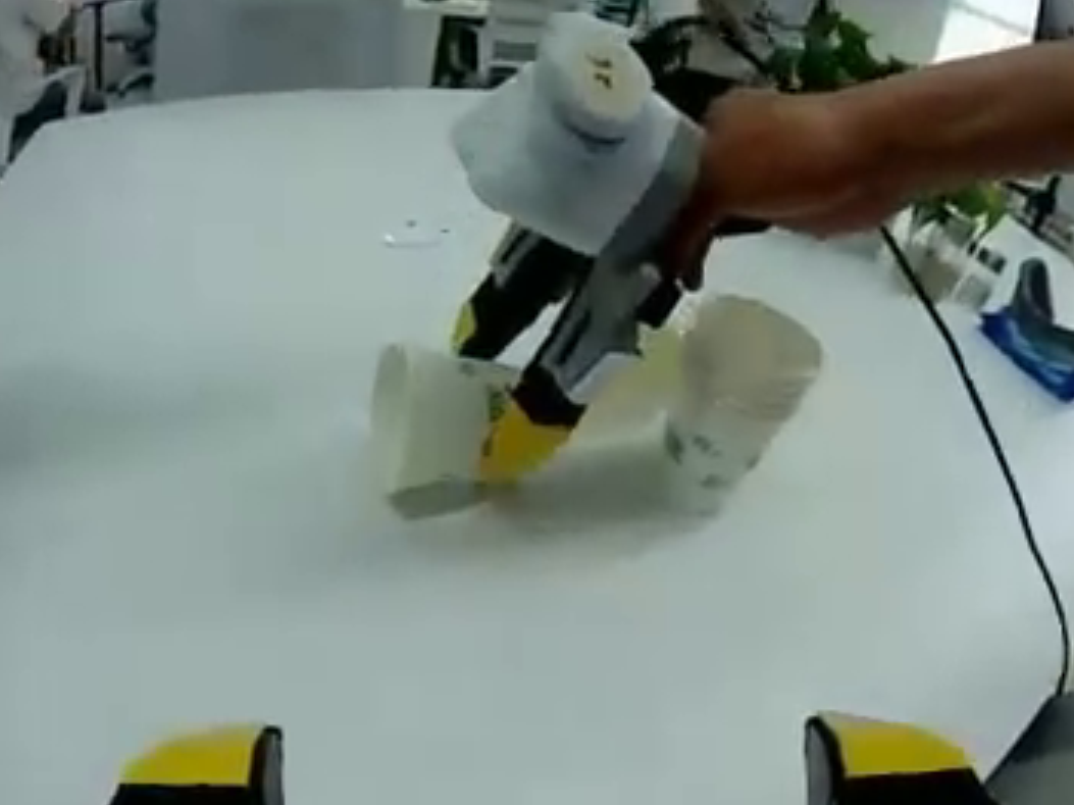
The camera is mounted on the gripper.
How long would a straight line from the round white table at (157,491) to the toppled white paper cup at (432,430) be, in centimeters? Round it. Roughly 16 centimeters
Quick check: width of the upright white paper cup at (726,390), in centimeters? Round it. Roughly 7 centimeters
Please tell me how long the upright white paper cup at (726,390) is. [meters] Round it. Roughly 0.10 meters
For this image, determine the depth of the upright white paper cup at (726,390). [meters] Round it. Roughly 0.32 meters
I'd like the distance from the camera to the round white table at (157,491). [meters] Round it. Roughly 0.31 meters
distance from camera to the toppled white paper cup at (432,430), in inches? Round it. Roughly 12 inches
